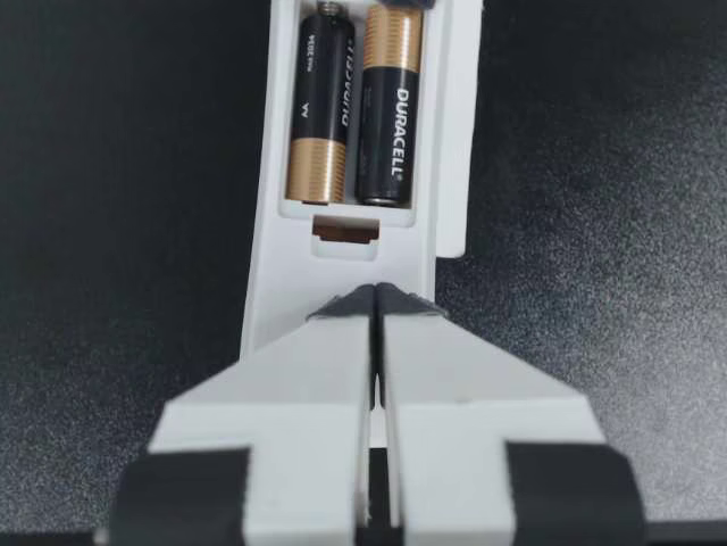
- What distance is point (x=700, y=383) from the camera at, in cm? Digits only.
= 19.6
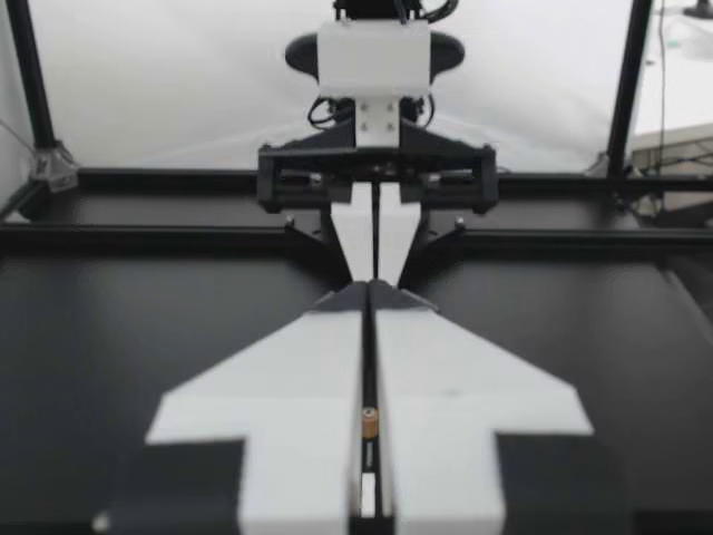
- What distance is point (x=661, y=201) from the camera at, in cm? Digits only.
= 91.6
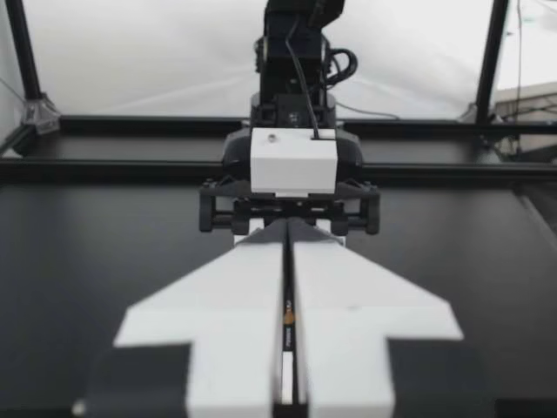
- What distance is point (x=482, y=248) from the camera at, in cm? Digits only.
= 62.0
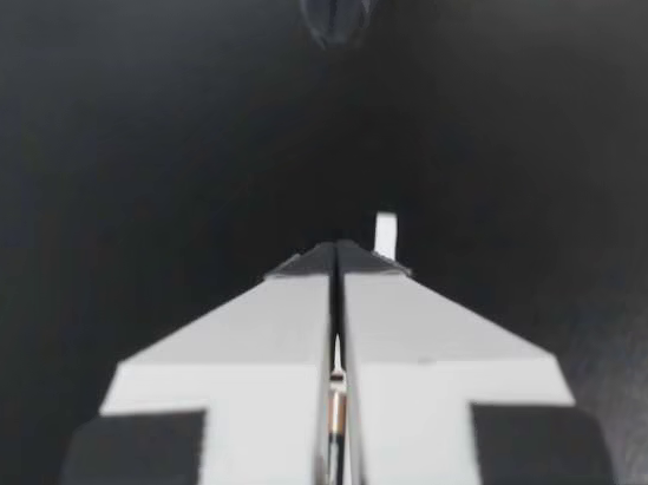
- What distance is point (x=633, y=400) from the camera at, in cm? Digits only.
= 31.1
